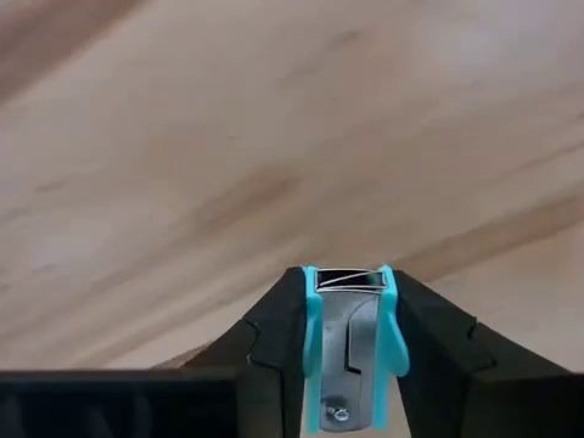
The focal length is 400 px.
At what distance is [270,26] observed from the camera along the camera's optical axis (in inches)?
4.06

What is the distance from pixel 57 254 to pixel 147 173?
44 mm

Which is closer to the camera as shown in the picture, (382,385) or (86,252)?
(382,385)

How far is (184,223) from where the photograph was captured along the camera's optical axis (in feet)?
0.405

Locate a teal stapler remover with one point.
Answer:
(347, 347)

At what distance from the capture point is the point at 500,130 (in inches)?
4.19

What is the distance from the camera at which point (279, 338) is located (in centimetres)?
6.7

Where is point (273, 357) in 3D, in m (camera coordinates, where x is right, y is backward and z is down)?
(-0.003, -0.062, 0.022)

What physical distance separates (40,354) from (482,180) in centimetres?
16.2

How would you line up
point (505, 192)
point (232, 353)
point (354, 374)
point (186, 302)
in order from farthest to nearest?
1. point (186, 302)
2. point (505, 192)
3. point (354, 374)
4. point (232, 353)

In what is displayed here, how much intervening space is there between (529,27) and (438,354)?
0.285ft

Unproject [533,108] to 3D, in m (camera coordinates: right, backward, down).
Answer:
(0.065, -0.104, -0.030)

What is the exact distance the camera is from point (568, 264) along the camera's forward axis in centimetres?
11.7

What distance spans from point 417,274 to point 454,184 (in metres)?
0.030

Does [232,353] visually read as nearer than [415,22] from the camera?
Yes

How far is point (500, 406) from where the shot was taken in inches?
1.85

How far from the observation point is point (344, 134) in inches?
4.35

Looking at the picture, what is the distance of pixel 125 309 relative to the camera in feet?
0.446
